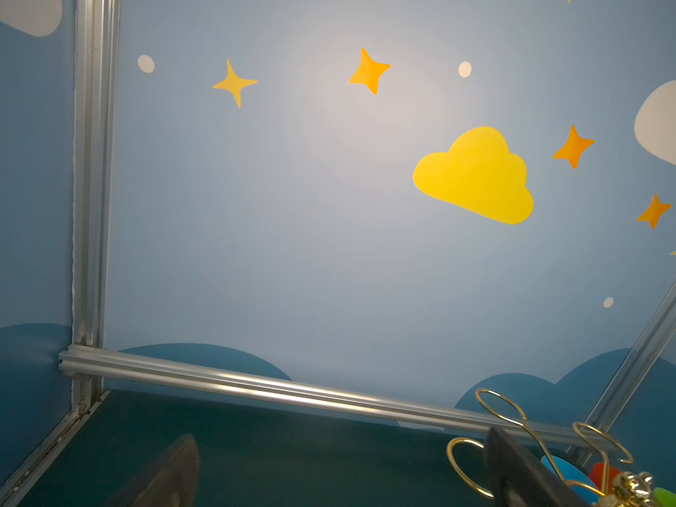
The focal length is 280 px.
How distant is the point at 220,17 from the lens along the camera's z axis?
1.348ft

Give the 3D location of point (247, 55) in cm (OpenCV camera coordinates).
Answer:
(-12.6, -25.4, 42.5)

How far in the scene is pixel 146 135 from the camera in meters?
0.431

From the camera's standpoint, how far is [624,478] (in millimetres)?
191

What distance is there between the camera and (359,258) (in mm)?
526

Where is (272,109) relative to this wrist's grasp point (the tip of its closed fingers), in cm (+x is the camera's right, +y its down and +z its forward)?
(-9.8, -25.7, 35.7)

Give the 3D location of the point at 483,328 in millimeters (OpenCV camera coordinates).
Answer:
(319, 156, 607)

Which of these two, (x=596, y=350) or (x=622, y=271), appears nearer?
(x=622, y=271)

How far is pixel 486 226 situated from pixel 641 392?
1.946 ft

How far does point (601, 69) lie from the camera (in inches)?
19.88

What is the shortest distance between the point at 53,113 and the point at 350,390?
0.607 metres

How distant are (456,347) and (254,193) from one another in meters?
0.507

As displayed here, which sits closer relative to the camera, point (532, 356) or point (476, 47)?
point (476, 47)

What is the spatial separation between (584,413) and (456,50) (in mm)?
878

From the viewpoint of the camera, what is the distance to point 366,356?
0.583 metres

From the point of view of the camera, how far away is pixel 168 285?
0.489 m

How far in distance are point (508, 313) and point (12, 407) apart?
858 millimetres

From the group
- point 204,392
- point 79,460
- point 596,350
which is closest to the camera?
point 79,460

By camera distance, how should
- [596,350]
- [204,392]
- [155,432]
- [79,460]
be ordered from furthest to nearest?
[596,350]
[204,392]
[155,432]
[79,460]

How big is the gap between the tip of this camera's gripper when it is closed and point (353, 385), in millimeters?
552

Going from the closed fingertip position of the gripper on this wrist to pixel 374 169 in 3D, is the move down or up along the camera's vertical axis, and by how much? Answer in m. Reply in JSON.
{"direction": "up", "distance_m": 0.186}

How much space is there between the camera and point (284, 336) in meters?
0.545

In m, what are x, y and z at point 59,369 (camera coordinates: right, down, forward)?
(-0.456, 0.177, 0.451)

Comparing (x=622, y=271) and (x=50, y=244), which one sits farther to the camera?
(x=622, y=271)

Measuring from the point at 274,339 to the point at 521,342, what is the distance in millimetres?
550

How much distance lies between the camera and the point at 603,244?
59.5 centimetres

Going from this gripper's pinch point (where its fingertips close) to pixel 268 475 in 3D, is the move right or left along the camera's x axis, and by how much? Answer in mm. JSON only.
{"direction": "left", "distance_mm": 111}
